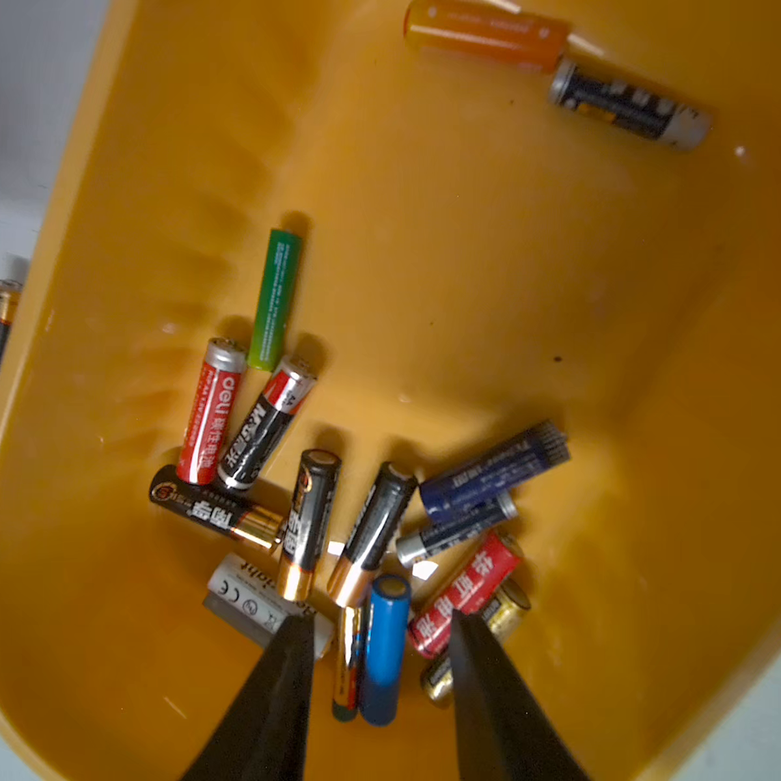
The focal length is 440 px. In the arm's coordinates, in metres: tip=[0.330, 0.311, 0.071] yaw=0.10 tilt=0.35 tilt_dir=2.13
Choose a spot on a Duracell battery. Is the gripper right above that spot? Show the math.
Duracell battery: pixel (396, 483)
Where the gripper would land: (401, 528)
Offset right in the image ~ -0.002 m
Offset up in the image ~ 0.014 m
Image right, in the arm's axes = (cos(yaw), sin(yaw)) = (cos(0.10), sin(0.10)) = (0.995, 0.100)
Image up, in the arm's axes = (-sin(yaw), cos(yaw)) = (-0.100, 0.995)
Move = offset right * image right + offset up * image up = -0.002 * (0.995, 0.100) + 0.014 * (-0.100, 0.995) = (-0.003, 0.014) m
Target = tip + move = (0.330, 0.311) + (-0.003, 0.014) = (0.327, 0.325) m
Length of the move = sqrt((-0.003)**2 + 0.014**2) = 0.014 m
Lined up (within 0.02 m)? 0.014 < 0.02, so yes
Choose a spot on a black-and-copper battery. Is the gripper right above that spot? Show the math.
Black-and-copper battery: pixel (0, 299)
Where the gripper would land: (401, 528)
Offset right in the image ~ -0.140 m
Offset up in the image ~ 0.069 m
Image right, in the arm's axes = (cos(yaw), sin(yaw)) = (cos(0.10), sin(0.10)) = (0.995, 0.100)
Image up, in the arm's axes = (-sin(yaw), cos(yaw)) = (-0.100, 0.995)
Move = offset right * image right + offset up * image up = -0.140 * (0.995, 0.100) + 0.069 * (-0.100, 0.995) = (-0.146, 0.055) m
Target = tip + move = (0.330, 0.311) + (-0.146, 0.055) = (0.184, 0.366) m
Length of the move = sqrt((-0.146)**2 + 0.055**2) = 0.156 m
Lined up (within 0.02 m)? 0.156 >= 0.02, so no
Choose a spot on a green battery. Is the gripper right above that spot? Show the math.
Green battery: pixel (282, 242)
Where the gripper would land: (401, 528)
Offset right in the image ~ -0.038 m
Offset up in the image ~ 0.085 m
Image right, in the arm's axes = (cos(yaw), sin(yaw)) = (cos(0.10), sin(0.10)) = (0.995, 0.100)
Image up, in the arm's axes = (-sin(yaw), cos(yaw)) = (-0.100, 0.995)
Move = offset right * image right + offset up * image up = -0.038 * (0.995, 0.100) + 0.085 * (-0.100, 0.995) = (-0.046, 0.081) m
Target = tip + move = (0.330, 0.311) + (-0.046, 0.081) = (0.284, 0.392) m
Length of the move = sqrt((-0.046)**2 + 0.081**2) = 0.093 m
Lined up (within 0.02 m)? 0.093 >= 0.02, so no
